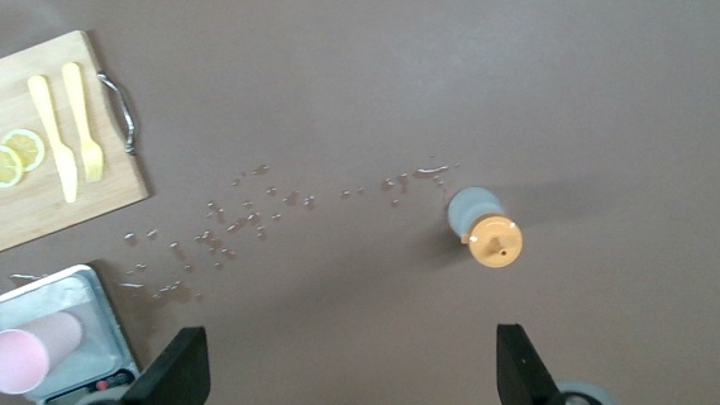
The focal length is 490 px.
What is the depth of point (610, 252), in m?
0.65
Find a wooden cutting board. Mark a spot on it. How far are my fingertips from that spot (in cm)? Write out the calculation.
Where the fingertips would meet: pixel (354, 332), depth ≈ 16.4 cm
Wooden cutting board: pixel (28, 198), depth ≈ 65.5 cm
Ahead = object depth - fingertip depth = 65.5 - 16.4 = 49.1 cm
Right of the fingertips ≈ -47.3 cm
Down from the fingertips ≈ 0.0 cm
Distance = sqrt(ahead^2 + right^2 + down^2) = sqrt(49.1^2 + (-47.3)^2 + 0.0^2) = 68.2 cm
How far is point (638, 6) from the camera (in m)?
0.63
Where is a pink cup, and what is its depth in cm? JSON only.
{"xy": [20, 356], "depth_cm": 55.7}
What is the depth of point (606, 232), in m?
0.65
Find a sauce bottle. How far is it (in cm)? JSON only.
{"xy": [485, 230], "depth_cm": 49.3}
